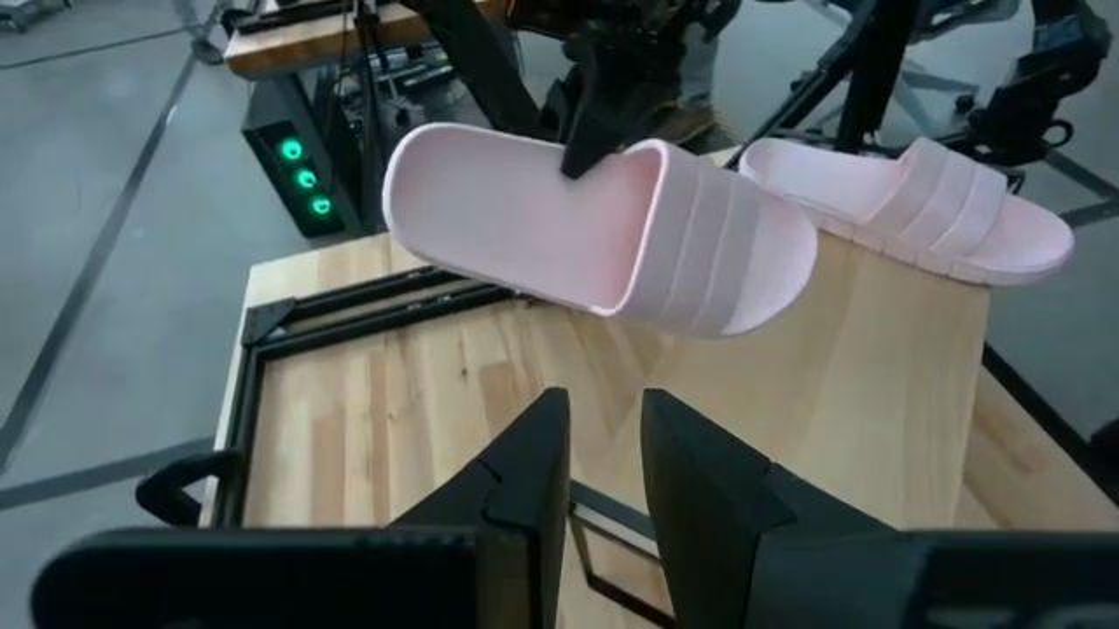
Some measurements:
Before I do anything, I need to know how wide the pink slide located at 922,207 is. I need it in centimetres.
9.1 cm
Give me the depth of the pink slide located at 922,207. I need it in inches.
16.4 in
